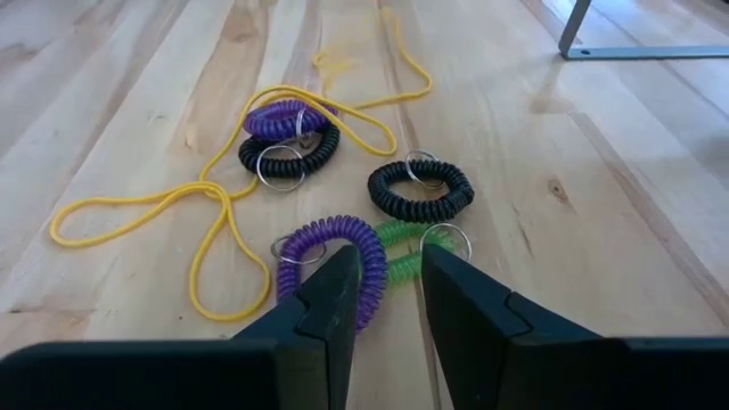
Suppose something hits the black coil at (434, 211) on the side next to the purple coil at (269, 123). Does the black coil at (434, 211) move right or left in the image? -> right
If the photo were rotated 180 degrees, which side of the purple coil at (269, 123) would the green coil at (395, 231) be on, left or right? -> left
